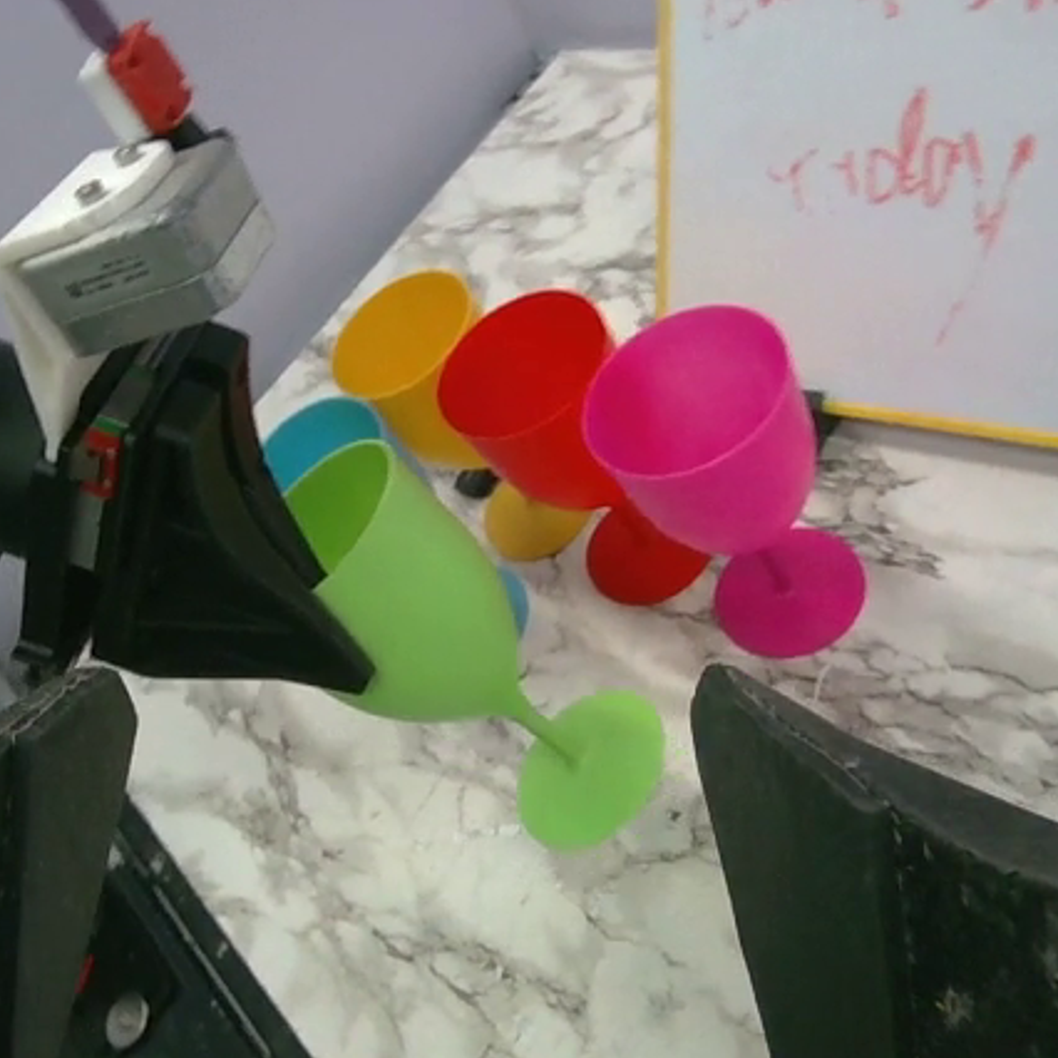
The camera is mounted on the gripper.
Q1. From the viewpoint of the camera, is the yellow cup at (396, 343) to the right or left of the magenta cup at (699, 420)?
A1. Left

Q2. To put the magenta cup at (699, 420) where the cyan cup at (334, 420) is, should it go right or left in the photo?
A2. Left

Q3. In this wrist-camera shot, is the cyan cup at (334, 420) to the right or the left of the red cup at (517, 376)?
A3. Left

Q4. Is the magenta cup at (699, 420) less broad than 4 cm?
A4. No

